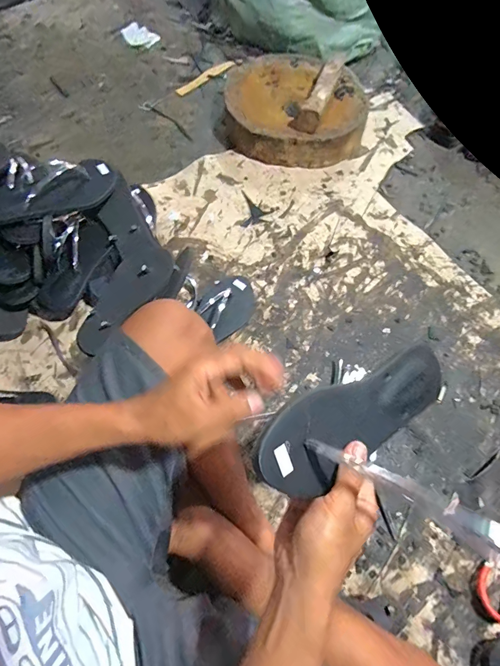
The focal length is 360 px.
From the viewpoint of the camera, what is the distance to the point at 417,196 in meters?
0.859

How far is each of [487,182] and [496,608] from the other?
877 millimetres

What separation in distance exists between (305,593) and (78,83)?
4.271ft

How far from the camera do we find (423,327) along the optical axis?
0.717 m

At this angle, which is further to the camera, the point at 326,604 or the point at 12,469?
the point at 12,469

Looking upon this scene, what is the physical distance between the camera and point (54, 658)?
247 mm

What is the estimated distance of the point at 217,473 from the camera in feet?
1.687

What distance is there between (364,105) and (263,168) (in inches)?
11.63

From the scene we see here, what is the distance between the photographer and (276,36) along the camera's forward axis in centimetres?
110.3

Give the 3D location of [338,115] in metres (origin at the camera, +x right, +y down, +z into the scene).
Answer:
(0.214, -0.524, 0.863)

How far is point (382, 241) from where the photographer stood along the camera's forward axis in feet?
2.643

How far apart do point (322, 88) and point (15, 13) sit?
106.6 cm

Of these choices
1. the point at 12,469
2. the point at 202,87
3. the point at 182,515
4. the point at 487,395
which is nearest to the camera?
the point at 12,469

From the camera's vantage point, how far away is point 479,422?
643mm

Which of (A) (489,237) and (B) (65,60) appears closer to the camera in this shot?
(A) (489,237)

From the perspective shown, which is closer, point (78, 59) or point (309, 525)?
point (309, 525)

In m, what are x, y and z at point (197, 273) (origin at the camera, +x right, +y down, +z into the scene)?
(-0.111, -0.127, 0.763)

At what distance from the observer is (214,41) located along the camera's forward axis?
3.692ft

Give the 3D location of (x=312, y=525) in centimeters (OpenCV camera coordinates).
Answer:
(5.2, 16.0, 29.8)

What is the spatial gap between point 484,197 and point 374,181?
0.265 meters

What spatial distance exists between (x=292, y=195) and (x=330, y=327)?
0.353 metres

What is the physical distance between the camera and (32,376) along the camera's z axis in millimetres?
662

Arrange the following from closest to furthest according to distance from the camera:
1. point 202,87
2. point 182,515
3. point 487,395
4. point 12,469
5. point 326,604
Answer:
point 326,604, point 12,469, point 182,515, point 487,395, point 202,87
